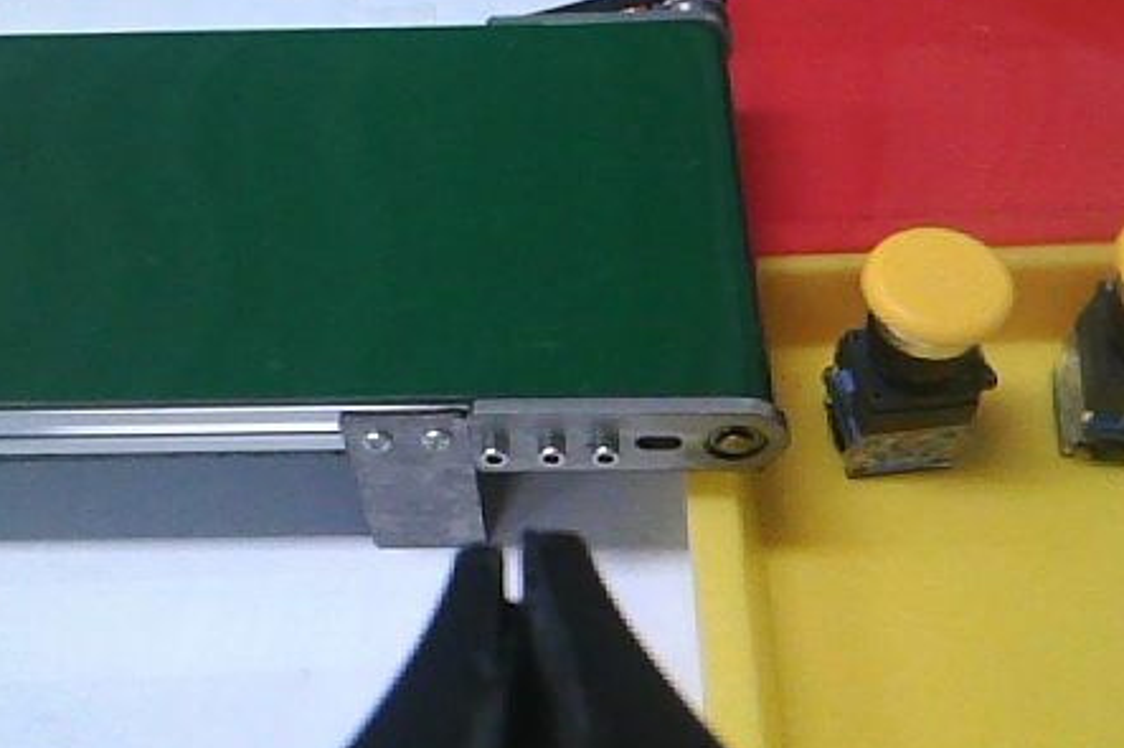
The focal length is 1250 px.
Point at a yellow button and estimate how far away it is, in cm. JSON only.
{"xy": [937, 287], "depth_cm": 32.2}
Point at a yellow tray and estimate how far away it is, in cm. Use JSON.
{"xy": [1028, 670], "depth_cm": 33.5}
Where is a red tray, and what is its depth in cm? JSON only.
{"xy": [1033, 21], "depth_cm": 50.3}
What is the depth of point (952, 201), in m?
0.445
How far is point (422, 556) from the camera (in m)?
0.368
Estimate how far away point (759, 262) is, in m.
0.392
